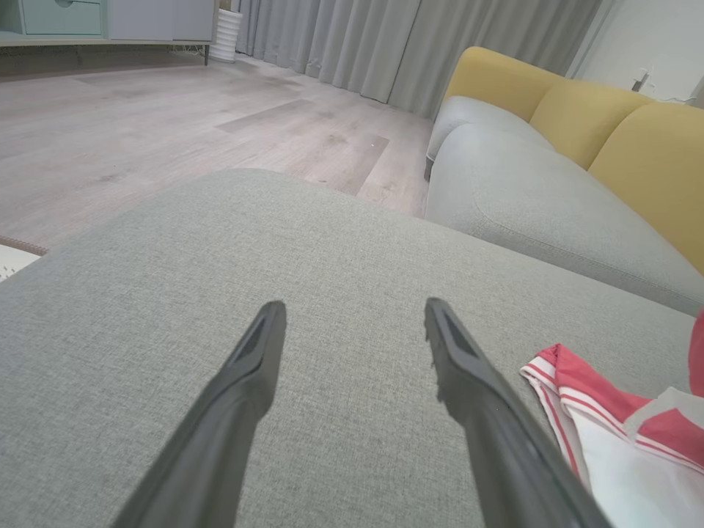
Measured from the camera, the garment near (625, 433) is 0.2m away.
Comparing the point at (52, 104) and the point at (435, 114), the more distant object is the point at (435, 114).
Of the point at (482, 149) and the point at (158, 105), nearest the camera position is the point at (482, 149).
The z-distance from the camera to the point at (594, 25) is 2.9m.
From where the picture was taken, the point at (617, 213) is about 0.8m away.
